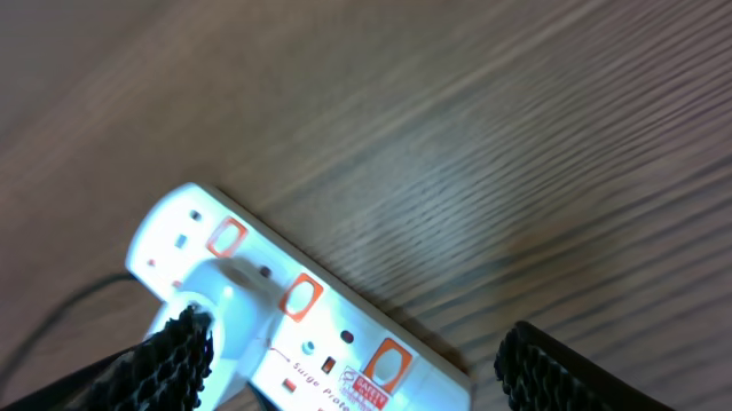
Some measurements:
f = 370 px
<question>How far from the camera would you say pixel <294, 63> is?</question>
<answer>Seen from the camera, pixel <294, 63> lies at a depth of 228 mm.</answer>
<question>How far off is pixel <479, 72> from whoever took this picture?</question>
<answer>The distance from the camera to pixel <479, 72> is 197 mm.</answer>
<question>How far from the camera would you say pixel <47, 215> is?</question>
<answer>The camera's distance to pixel <47, 215> comes out to 277 mm.</answer>
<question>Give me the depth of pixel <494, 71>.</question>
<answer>Along the camera's viewing axis, pixel <494, 71> is 195 mm out.</answer>
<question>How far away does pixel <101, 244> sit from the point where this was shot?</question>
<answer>From where the picture was taken, pixel <101, 244> is about 260 mm away.</answer>
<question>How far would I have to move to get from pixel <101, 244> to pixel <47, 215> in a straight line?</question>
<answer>Between pixel <101, 244> and pixel <47, 215>, the distance is 59 mm.</answer>
